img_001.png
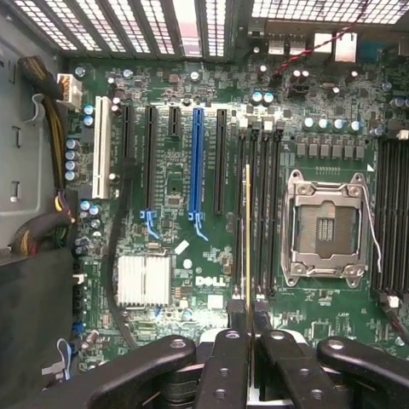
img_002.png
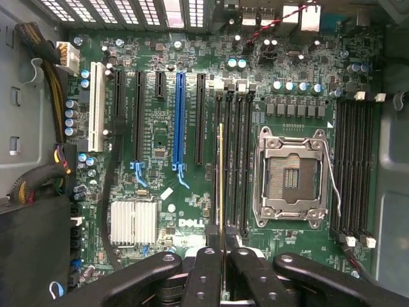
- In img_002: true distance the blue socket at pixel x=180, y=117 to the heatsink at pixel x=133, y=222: 5 inches
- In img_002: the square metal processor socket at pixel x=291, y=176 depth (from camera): 10 inches
